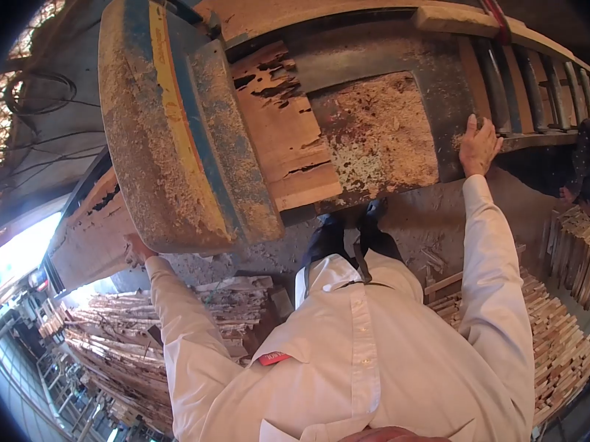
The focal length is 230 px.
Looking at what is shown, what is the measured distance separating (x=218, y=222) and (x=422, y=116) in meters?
0.459

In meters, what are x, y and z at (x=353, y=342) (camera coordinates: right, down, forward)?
(0.076, 0.159, 0.259)

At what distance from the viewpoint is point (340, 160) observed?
0.476 metres

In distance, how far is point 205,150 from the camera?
1.030 feet

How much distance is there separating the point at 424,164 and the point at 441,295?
5.050 feet

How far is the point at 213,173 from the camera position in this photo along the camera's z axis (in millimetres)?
322

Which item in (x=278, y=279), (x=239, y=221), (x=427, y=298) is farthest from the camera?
(x=278, y=279)

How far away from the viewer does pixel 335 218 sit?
1.274 meters

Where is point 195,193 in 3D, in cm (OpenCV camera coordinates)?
(-12.6, -3.6, 26.6)

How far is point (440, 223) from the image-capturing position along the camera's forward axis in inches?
53.27

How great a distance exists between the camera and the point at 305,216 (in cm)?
52.4

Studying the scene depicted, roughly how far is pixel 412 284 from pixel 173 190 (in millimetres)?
597

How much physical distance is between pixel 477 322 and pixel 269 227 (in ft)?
1.185

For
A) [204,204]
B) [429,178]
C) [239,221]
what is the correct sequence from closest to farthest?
[204,204], [239,221], [429,178]

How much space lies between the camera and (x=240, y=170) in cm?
34.2

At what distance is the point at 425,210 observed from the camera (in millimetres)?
1336

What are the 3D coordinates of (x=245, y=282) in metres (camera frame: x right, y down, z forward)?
(-0.349, 0.426, 1.510)

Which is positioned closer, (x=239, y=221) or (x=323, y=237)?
(x=239, y=221)

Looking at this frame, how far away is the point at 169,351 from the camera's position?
0.297 meters

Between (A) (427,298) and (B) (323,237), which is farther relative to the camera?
(A) (427,298)

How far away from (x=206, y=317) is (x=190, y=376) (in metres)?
0.160

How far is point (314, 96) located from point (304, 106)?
0.061 m

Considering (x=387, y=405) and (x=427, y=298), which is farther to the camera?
(x=427, y=298)
